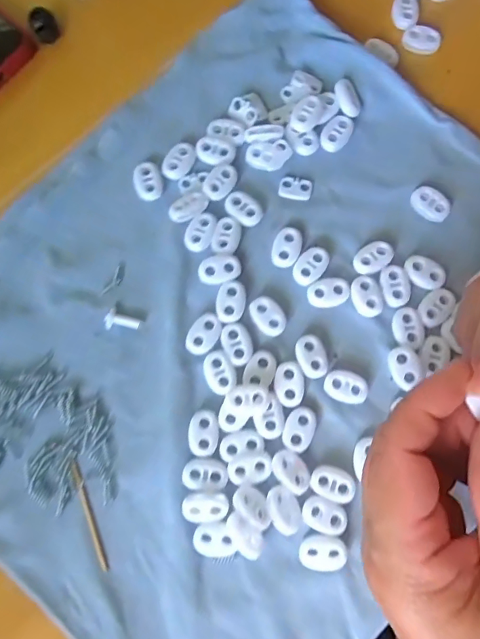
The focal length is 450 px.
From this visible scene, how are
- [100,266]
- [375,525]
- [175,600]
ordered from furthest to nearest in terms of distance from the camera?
[100,266] → [175,600] → [375,525]

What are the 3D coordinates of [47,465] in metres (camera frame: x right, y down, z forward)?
(-0.098, 0.074, 0.229)

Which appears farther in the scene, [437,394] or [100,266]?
[100,266]

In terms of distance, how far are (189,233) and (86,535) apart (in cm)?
16.3

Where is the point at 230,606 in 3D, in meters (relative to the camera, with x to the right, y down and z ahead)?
(-0.004, 0.138, 0.218)

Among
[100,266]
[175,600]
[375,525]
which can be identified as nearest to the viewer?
[375,525]

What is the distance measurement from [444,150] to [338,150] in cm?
6.1

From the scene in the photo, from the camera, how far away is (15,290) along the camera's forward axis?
0.246m

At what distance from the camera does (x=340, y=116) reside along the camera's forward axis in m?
0.259

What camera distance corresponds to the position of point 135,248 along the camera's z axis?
251 millimetres

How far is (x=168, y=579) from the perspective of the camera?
220 millimetres

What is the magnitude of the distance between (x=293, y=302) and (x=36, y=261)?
14.3 centimetres

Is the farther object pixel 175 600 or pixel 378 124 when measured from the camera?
pixel 378 124

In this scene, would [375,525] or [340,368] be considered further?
[340,368]

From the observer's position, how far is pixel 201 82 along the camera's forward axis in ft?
0.885

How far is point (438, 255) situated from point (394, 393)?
8.0 centimetres

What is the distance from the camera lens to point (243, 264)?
246mm

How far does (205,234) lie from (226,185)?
31 mm

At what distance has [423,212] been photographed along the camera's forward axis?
250 mm

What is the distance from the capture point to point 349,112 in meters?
0.260

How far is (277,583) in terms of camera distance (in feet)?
0.718

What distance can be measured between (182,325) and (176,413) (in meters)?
0.046

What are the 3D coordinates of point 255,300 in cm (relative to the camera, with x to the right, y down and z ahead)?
(0.9, -1.0, 24.2)
